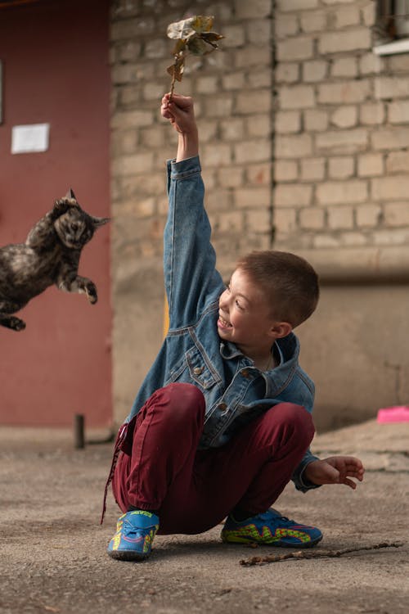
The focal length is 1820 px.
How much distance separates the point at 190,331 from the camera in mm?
5465

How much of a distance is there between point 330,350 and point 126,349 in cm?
202

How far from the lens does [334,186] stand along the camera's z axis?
46.2 feet

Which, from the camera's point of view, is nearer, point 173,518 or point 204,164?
point 173,518

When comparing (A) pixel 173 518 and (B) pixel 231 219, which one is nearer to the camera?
(A) pixel 173 518

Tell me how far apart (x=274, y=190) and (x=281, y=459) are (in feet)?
30.2

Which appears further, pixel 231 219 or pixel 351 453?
pixel 231 219

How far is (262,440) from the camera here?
5.25 metres

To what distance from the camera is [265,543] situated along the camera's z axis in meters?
5.61

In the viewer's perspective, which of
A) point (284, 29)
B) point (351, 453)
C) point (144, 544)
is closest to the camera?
point (144, 544)

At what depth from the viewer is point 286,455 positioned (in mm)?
5266

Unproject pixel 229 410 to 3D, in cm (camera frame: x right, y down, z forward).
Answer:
(7, 30, 527)

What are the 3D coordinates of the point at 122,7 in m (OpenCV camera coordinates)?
(-0.69, -2.51, 15.24)

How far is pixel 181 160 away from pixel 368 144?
8559 mm

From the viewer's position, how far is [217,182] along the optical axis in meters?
14.7

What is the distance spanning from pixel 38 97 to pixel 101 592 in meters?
11.3

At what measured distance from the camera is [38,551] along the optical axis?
5.35 metres

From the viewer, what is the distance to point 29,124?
15.2 meters

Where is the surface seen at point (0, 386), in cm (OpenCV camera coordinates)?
(-179, 69, 1595)

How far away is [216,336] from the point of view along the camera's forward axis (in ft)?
17.6

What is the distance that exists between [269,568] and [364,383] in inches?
353

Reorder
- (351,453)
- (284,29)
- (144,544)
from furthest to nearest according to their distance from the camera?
1. (284,29)
2. (351,453)
3. (144,544)

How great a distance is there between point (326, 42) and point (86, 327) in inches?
134
